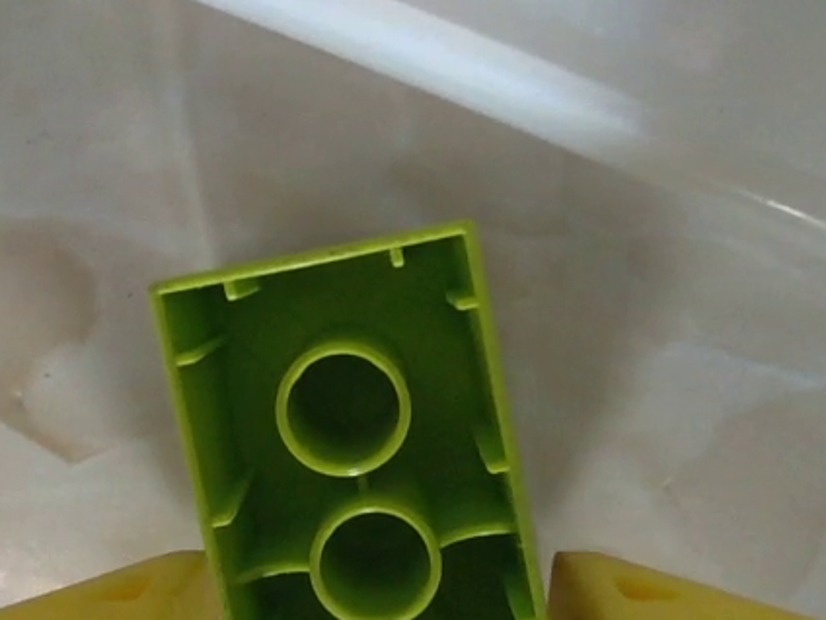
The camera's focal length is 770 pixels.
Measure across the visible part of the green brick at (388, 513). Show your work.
True size ≈ 3.3 cm
Endpoints: (206, 548), (522, 488)
Apparent size = √((522 - 206)² + (548 - 488)²) = 322 px
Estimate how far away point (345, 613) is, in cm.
7.9
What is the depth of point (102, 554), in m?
0.098
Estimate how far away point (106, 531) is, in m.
0.098
